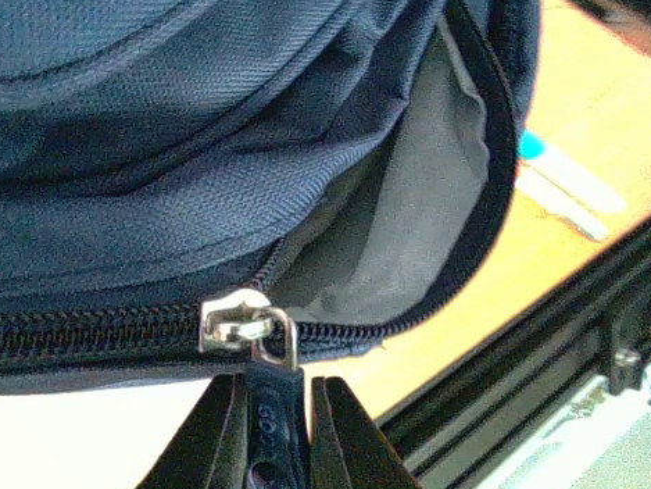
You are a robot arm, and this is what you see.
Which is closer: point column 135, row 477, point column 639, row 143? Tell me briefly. Point column 135, row 477, it seems.
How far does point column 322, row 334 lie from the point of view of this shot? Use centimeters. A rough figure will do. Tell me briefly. Around 16cm.
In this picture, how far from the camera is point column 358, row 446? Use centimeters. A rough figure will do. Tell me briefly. About 7cm from the camera.
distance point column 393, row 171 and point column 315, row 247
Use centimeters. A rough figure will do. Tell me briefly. Around 4cm.
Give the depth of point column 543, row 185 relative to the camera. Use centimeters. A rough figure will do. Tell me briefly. 28cm, roughly.
